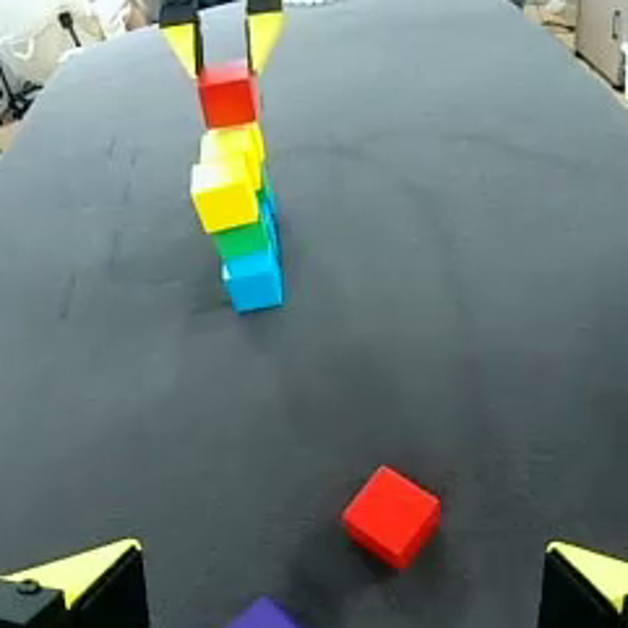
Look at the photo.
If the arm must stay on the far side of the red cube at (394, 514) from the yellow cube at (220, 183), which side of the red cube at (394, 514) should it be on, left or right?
Right
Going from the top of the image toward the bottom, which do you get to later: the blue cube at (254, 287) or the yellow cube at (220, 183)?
The blue cube
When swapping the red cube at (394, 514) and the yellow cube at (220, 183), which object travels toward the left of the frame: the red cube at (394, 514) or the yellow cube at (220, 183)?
The red cube
